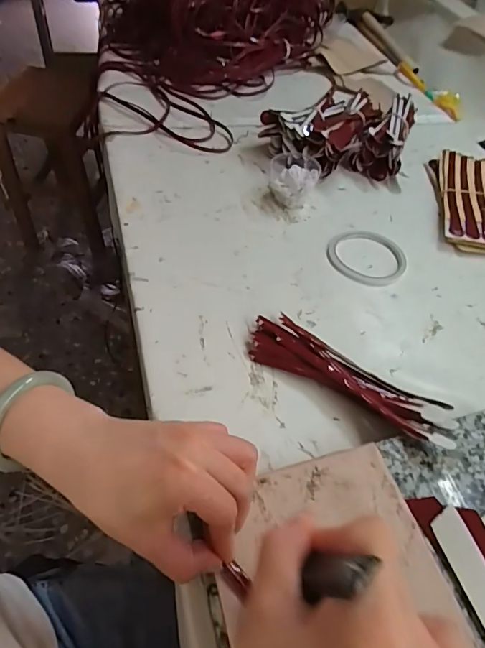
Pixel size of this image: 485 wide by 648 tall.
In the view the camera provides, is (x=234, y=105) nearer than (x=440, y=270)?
No

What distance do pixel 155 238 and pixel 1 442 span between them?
30.3 centimetres

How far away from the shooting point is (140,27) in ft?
2.86

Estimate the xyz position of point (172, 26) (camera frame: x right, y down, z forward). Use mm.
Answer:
(-131, -555, 792)

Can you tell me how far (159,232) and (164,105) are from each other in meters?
0.32

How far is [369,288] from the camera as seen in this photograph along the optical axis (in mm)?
483

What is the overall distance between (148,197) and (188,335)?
229 millimetres

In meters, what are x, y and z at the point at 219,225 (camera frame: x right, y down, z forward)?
(-0.029, -0.124, 0.536)

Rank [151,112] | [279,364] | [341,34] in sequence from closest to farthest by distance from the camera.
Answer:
[279,364], [151,112], [341,34]

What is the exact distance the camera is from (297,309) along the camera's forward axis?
455mm

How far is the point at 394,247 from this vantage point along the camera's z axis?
0.53 metres

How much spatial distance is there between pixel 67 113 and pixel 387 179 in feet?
3.66

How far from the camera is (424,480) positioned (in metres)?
0.33

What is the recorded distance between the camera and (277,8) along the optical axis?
76.9cm

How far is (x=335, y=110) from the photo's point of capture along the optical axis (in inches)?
25.84

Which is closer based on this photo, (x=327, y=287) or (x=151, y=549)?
(x=151, y=549)

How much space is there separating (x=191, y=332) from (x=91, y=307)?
1.00 metres

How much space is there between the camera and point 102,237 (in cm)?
148.0

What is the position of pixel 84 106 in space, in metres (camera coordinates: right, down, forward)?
(-0.476, -0.653, 1.278)

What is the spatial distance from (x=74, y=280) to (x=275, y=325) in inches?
45.91

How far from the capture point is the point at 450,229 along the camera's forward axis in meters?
0.53

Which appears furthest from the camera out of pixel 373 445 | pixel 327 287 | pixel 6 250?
pixel 6 250

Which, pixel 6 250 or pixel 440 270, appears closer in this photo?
pixel 440 270
